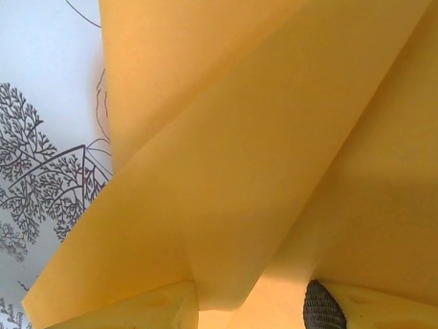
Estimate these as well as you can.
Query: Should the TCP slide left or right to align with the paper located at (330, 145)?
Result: My answer: right.
